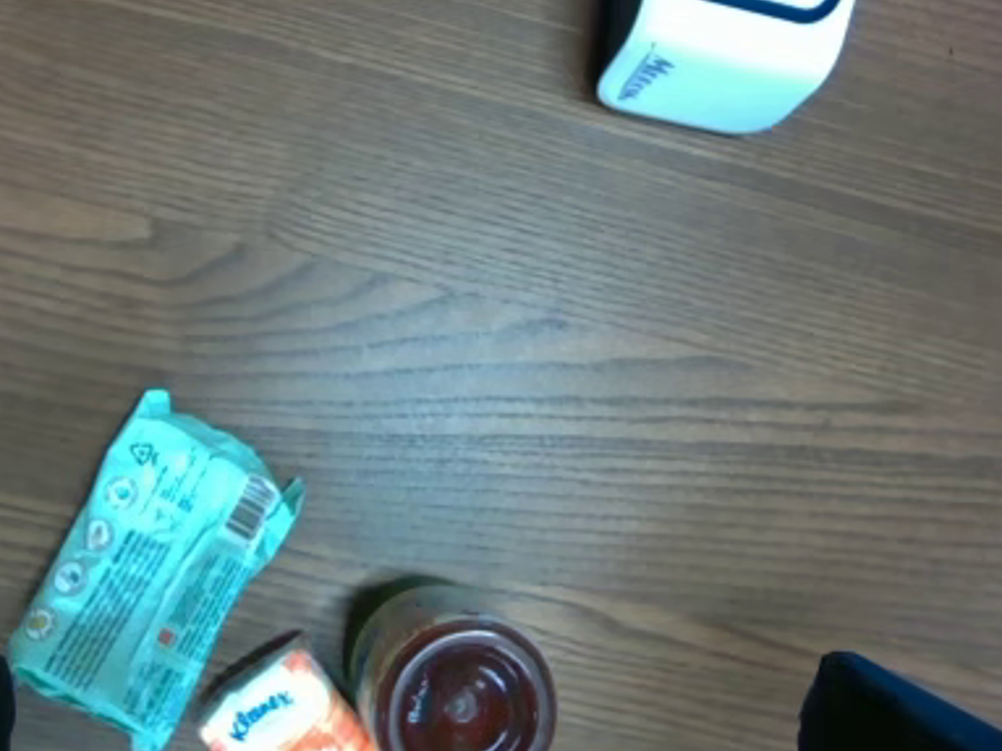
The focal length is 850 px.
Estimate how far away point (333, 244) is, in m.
0.369
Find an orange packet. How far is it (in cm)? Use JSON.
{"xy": [281, 731], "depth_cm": 32.8}
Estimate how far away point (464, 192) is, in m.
0.380
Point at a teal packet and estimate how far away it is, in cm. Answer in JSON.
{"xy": [189, 514], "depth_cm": 33.5}
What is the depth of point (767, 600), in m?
0.395
